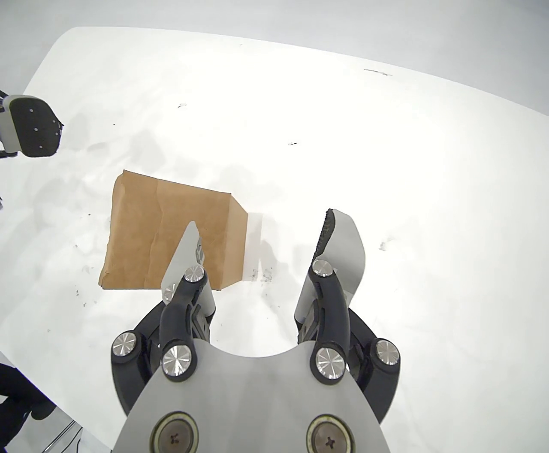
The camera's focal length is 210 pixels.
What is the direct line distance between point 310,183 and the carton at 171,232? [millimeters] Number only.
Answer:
162
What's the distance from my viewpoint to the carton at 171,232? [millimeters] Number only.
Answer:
171
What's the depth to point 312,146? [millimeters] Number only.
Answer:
254
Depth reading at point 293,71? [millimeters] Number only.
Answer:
277
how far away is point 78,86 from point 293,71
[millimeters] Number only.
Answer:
379
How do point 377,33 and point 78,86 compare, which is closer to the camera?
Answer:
point 377,33
